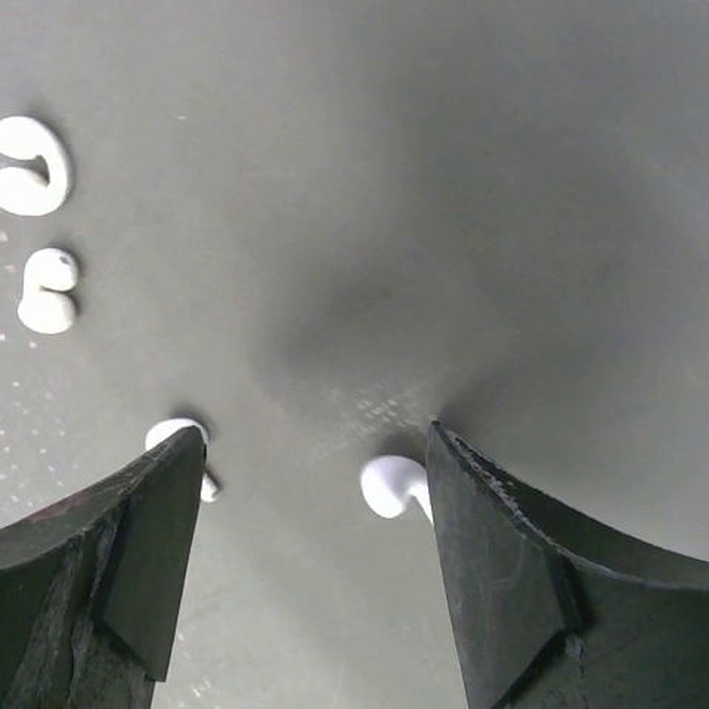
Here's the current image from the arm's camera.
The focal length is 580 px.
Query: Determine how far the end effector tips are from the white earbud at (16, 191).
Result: 117 mm
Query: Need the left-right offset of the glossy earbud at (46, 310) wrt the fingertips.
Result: 89 mm to the left
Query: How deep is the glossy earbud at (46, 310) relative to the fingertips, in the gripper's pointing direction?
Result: 53 mm
